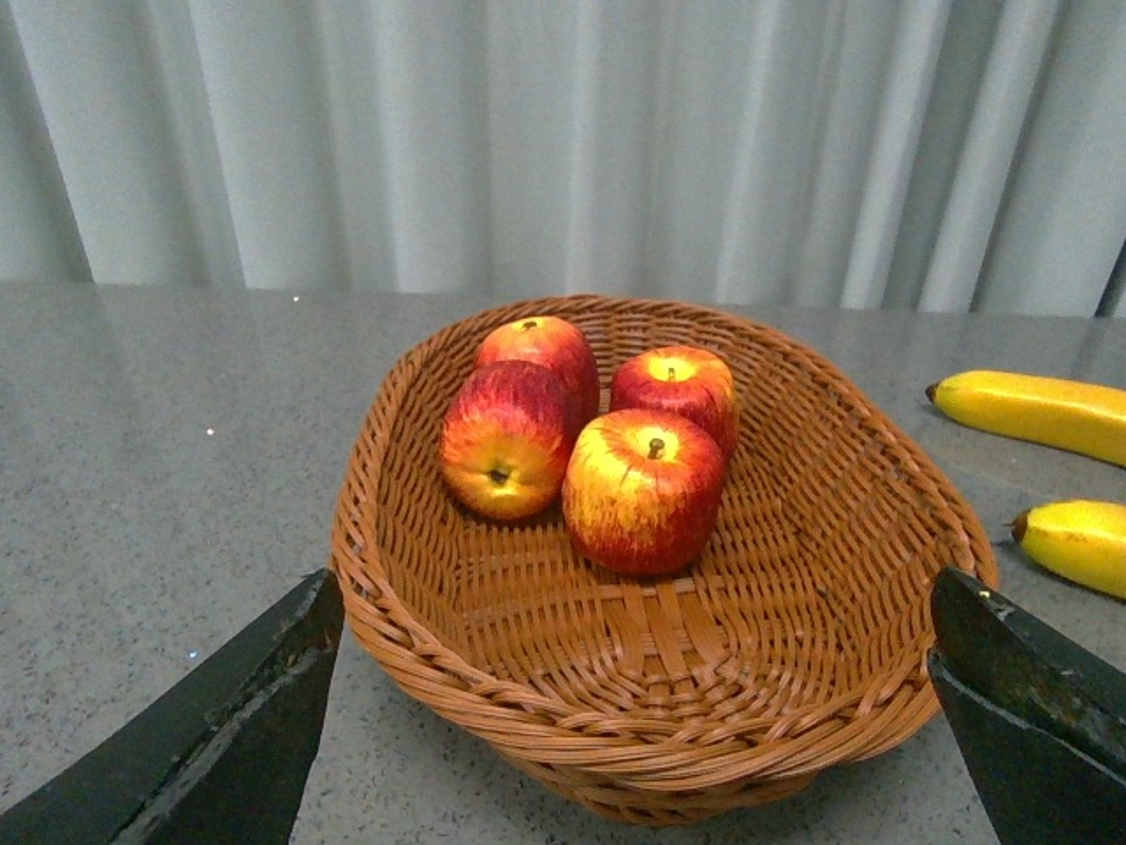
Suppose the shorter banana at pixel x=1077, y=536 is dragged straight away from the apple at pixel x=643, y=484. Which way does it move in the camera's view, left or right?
right
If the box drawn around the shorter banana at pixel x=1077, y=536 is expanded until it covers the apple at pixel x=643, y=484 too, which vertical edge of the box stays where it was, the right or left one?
right
